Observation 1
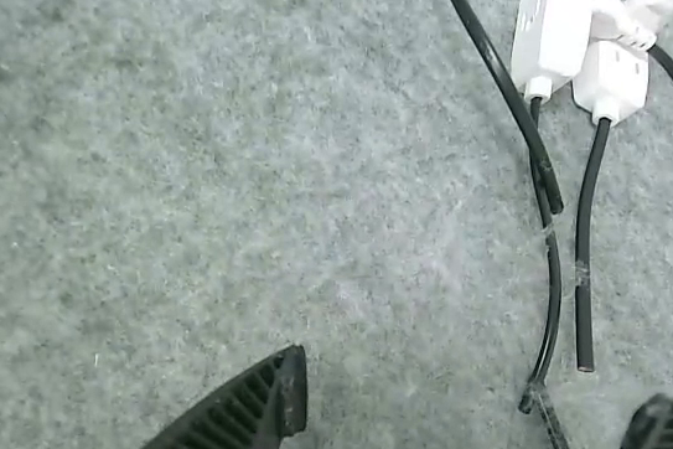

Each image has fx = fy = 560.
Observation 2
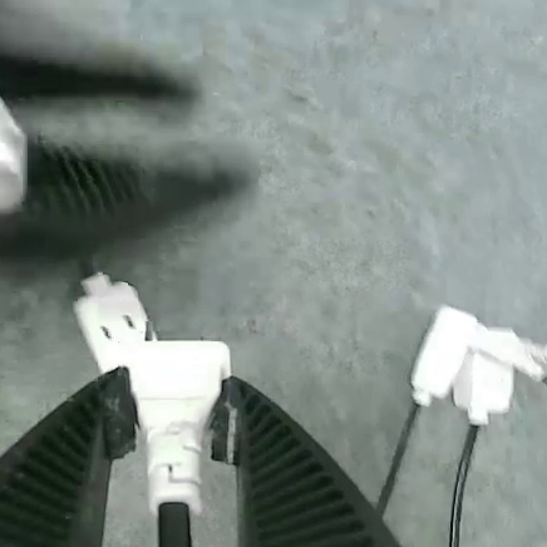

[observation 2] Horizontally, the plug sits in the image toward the right.
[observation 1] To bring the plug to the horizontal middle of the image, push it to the left.
